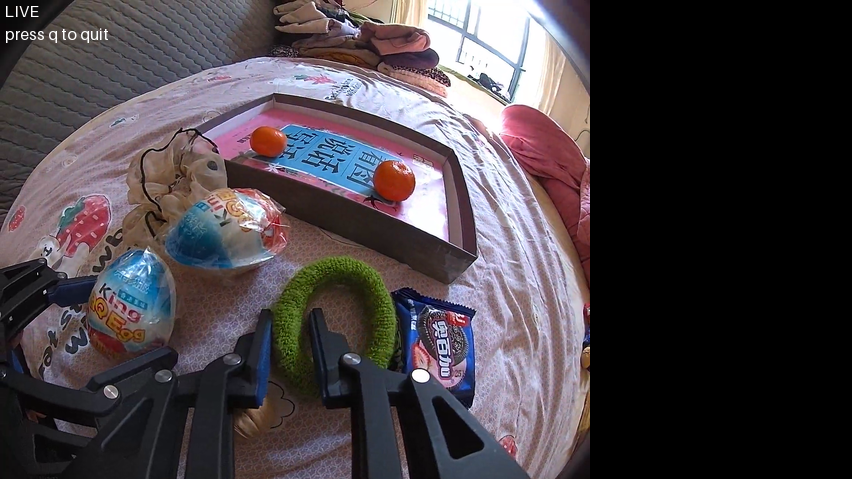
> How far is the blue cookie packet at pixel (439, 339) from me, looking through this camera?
10.3 centimetres
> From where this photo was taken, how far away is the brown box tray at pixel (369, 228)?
15.6 centimetres
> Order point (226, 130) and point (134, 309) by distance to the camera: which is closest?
point (134, 309)
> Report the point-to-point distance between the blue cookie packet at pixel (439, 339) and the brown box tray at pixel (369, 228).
9.0 centimetres
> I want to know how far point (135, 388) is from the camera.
6.7 centimetres
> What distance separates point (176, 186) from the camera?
15.3 centimetres
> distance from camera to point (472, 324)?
12.9 centimetres
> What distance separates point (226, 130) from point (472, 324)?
34.8 centimetres
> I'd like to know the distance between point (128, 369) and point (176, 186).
13.3 centimetres
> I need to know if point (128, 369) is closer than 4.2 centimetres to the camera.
nope
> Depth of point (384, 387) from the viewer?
6.1 centimetres
